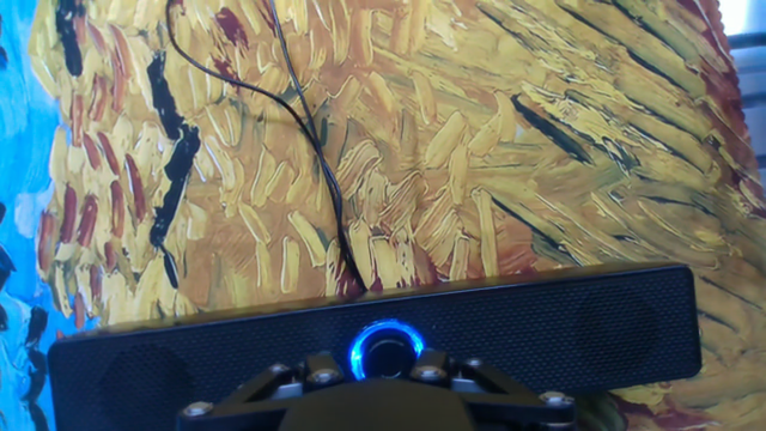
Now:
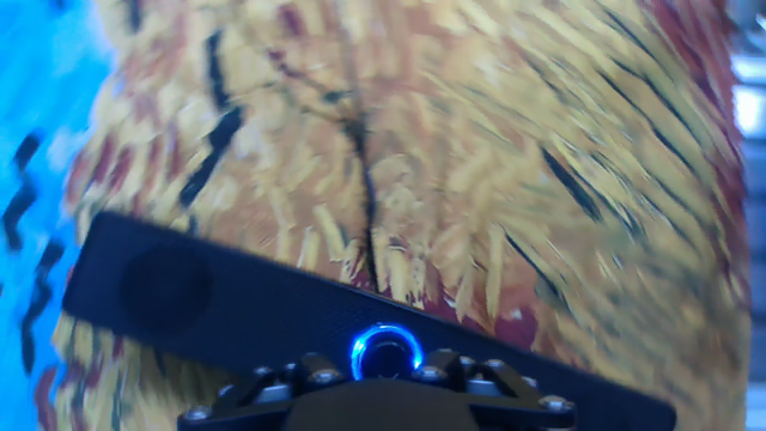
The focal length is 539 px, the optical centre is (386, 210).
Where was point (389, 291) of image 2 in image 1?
[379, 282]
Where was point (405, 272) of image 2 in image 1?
[392, 260]
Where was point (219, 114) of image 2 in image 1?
[173, 142]
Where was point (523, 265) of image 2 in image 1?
[516, 225]
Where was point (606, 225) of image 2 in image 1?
[595, 164]
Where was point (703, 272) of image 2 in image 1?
[709, 188]
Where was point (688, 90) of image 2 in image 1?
[660, 2]
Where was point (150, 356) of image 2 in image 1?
hidden
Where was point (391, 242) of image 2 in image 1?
[373, 233]
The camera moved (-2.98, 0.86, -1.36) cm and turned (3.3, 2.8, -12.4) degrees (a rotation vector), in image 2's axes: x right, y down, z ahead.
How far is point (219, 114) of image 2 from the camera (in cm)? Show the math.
In image 1: (173, 142)
Lens distortion: small
Corrected for the turn = (173, 142) rotated by (-3.3, -2.8, 12.4) degrees = (161, 125)
Parallax in x = 161 - 219 = -58 px
Pixels from centre = 161 - 386 = -225 px
Depth = (focal length * move right - pixels from centre * move ahead) / parallax = (539 * (-2.98) - (-225) * (-1.36)) / (-58) = (-1606.22 - 306) / (-58) = -1912.22 / (-58) = 33.0 cm
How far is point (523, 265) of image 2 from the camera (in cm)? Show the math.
In image 1: (516, 225)
Lens distortion: small
Corrected for the turn = (516, 225) rotated by (-3.3, -2.8, 12.4) degrees = (480, 280)
Parallax in x = 480 - 523 = -43 px
Pixels from centre = 480 - 386 = 94 px
Depth = (focal length * move right - pixels from centre * move ahead) / parallax = (539 * (-2.98) - 94 * (-1.36)) / (-43) = (-1606.22 - (-127.84)) / (-43) = -1478.38 / (-43) = 34.4 cm
